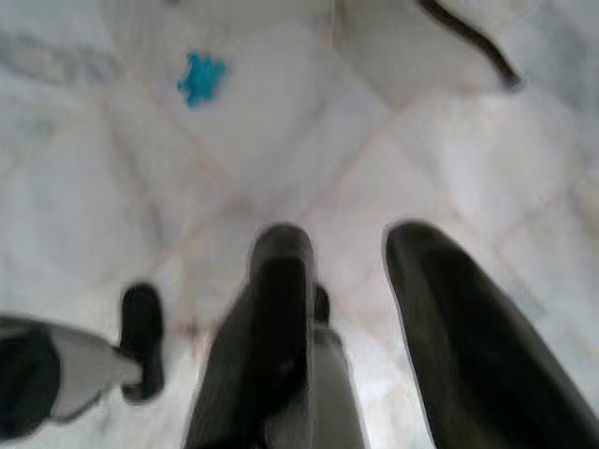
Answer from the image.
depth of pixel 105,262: 645 millimetres.
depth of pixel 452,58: 638 millimetres.
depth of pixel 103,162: 650 millimetres.
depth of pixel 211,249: 638 millimetres.
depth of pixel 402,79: 639 millimetres.
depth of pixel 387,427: 619 millimetres.
